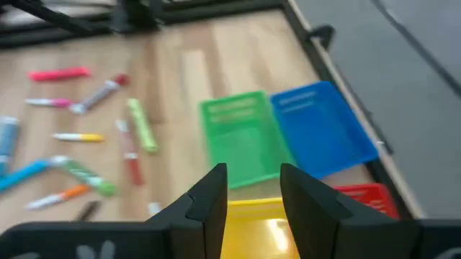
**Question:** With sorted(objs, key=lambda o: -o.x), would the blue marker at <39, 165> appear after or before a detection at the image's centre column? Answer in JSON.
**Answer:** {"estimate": "after"}

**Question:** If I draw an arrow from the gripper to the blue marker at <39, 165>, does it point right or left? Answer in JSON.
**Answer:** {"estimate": "left"}

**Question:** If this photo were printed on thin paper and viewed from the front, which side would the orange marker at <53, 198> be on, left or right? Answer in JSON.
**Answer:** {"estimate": "left"}

